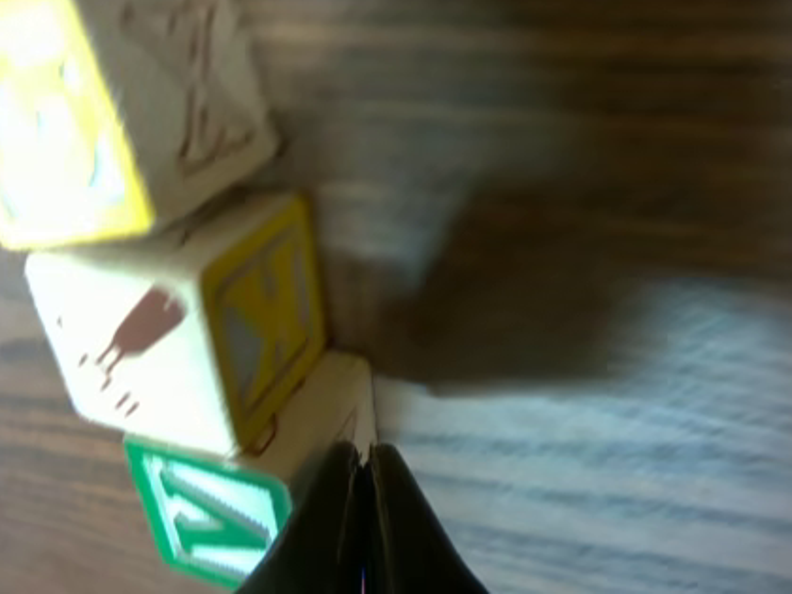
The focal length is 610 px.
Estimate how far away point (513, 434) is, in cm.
10.3
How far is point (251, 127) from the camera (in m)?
0.089
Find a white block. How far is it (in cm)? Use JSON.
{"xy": [183, 323], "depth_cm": 7.9}
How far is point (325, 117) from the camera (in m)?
0.091
